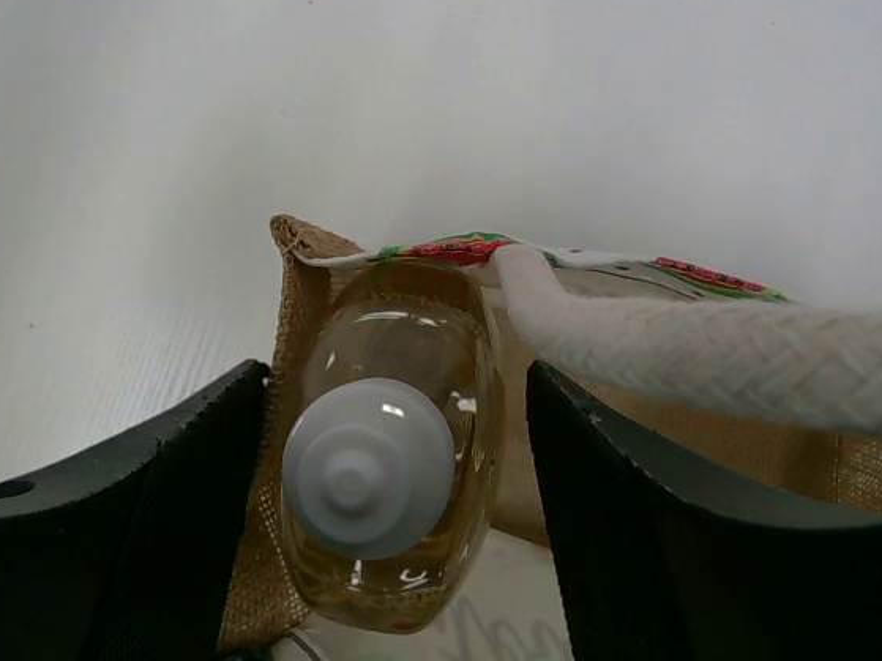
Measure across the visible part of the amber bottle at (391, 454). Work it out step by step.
Physical size ≈ 8.4 cm
Edge pixels: (364, 629), (422, 263)
Size in the image = √((422 − 364)² + (629 − 263)²) = 371 px
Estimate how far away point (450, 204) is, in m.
0.30
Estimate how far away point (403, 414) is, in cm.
10.5
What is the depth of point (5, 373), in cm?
30.2
